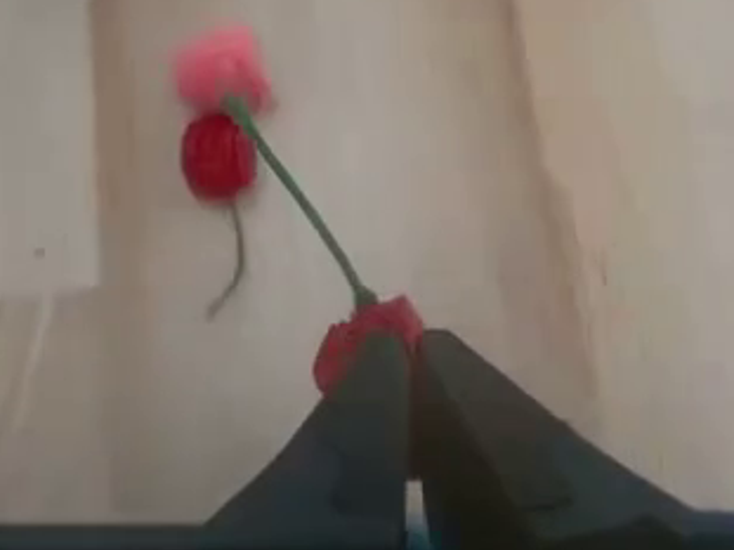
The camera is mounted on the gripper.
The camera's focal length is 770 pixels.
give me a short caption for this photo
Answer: gripper reaching for a fake flower
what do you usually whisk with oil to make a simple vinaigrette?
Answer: vinegar
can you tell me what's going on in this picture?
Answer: a dark two-fingered gripper is over a red flower with a green stem, with more red and pink flower pieces lying on a pale wooden surface.
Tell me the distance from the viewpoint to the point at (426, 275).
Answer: 22.3 cm
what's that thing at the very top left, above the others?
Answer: it's a soft-looking pink fake flower head.
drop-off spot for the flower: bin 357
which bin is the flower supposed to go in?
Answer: bin 357
